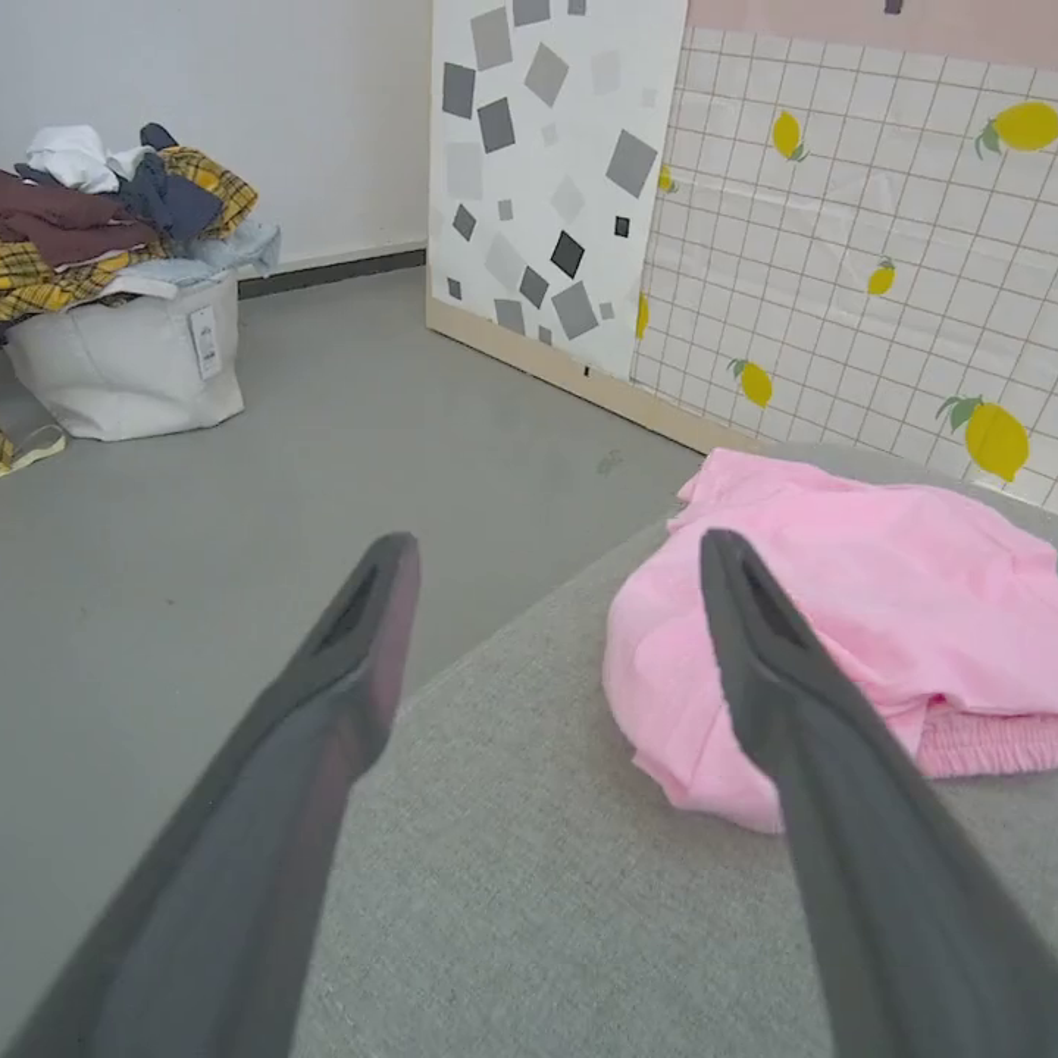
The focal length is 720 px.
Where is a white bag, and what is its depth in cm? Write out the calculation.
Position in the image: (125, 365)
Edges: (29, 390), (235, 347)
Size in pixels = √((235 - 29)² + (390 - 347)²) = 210 px
Real size ≈ 32.5 cm
Distance from the camera = focal length · real size / size in pixels = 720 · 32.5 / 210 = 111.4 cm
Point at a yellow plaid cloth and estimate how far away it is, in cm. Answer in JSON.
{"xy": [0, 284], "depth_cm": 94.4}
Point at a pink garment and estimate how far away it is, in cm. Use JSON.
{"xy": [927, 592], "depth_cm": 31.1}
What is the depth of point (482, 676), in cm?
33.9
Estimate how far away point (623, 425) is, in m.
1.353
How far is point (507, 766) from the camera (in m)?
0.297
